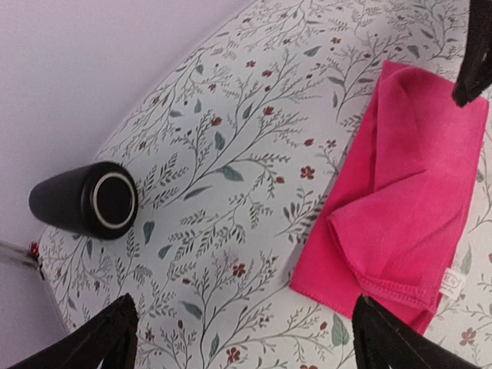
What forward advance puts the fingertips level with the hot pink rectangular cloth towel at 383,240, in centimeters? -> 10 cm
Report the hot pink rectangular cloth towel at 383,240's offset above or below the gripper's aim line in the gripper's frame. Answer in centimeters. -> 5 cm down
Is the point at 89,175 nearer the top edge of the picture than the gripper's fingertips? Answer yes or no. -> yes
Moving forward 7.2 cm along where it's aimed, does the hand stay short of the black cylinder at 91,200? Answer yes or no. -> yes
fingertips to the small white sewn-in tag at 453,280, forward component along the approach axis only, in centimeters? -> 6 cm
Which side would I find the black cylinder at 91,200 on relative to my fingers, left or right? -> left
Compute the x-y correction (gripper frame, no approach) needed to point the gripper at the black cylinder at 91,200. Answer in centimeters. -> 17 cm left, then 4 cm down
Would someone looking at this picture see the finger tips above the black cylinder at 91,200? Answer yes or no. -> no
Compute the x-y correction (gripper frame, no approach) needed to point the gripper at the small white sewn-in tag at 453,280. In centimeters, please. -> 19 cm right, then 7 cm down
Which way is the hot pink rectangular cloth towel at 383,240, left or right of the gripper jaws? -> right
